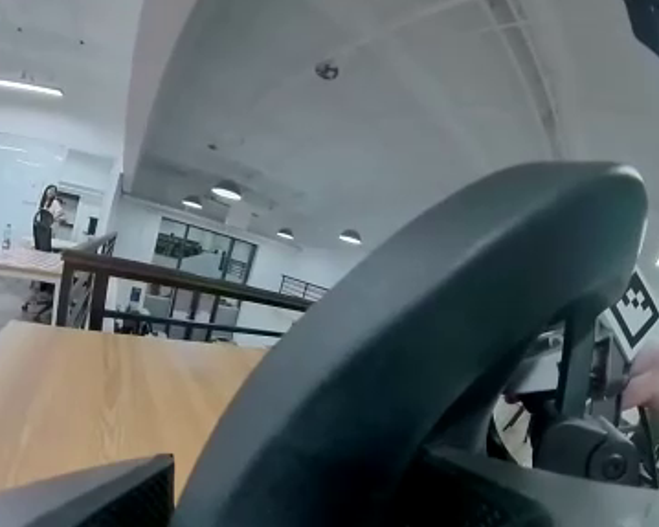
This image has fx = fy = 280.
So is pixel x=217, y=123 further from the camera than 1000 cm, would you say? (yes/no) No.
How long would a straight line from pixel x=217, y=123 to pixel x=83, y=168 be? Around 281.2 cm.
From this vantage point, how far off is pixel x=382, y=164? Around 496.8 cm.
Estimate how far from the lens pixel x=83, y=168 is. Around 419.9 cm.
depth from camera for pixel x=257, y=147 Around 522.6 cm.
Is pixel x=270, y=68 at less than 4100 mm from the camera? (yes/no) Yes.
